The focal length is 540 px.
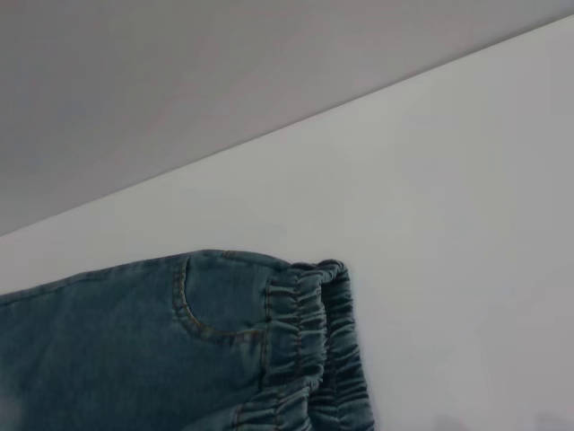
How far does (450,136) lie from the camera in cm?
41.4

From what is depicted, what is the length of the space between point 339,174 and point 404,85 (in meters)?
0.107

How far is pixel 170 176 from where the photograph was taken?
20.30 inches

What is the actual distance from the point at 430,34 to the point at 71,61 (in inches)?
11.01

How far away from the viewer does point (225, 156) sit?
0.505m

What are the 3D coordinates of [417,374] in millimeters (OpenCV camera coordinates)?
(72, 91, 315)

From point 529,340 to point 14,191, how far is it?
0.447m

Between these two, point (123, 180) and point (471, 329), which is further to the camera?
point (123, 180)

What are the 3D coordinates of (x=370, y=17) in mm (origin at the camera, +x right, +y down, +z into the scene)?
(60, -153, 420)

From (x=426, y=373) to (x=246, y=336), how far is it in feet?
0.384

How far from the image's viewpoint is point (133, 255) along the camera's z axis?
18.27 inches

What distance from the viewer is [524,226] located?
34.5 centimetres

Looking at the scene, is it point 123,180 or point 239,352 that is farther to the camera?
point 123,180

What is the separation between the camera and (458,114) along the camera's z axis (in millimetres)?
426

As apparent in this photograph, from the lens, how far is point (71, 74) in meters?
0.411

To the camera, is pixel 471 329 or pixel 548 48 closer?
pixel 471 329

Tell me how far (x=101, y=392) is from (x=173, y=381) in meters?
0.058

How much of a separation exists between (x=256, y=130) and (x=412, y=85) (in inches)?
5.60

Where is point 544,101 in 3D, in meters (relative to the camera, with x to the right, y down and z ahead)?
(0.184, -0.085, 0.401)

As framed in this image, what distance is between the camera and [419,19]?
1.410 ft

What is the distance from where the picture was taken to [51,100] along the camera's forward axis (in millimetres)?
428
